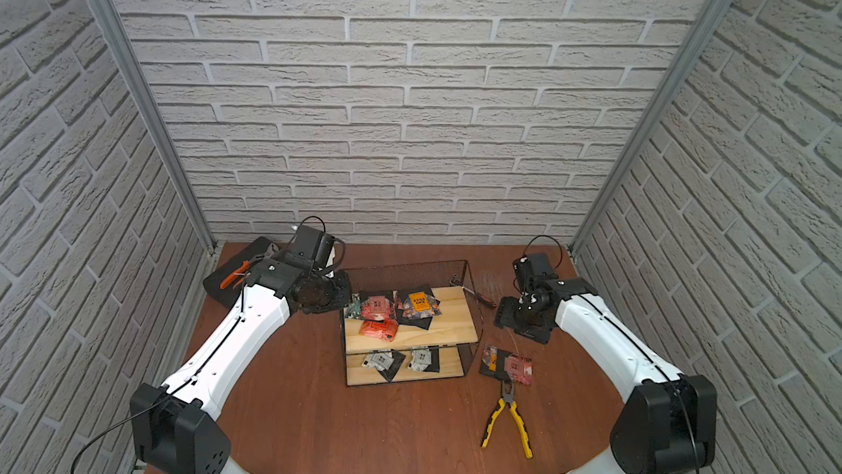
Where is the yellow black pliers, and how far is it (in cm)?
(507, 387), 92.3 cm
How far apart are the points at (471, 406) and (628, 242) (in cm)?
60.9
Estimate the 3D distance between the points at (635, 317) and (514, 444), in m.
0.477
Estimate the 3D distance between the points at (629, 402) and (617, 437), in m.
0.061
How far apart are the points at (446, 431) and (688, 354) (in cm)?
54.3
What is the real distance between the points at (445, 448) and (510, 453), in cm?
14.1
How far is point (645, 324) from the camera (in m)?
0.949
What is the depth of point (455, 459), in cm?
83.3
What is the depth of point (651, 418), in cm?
43.9
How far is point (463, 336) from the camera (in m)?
0.830
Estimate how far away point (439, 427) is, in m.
0.875
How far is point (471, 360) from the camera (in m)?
0.883
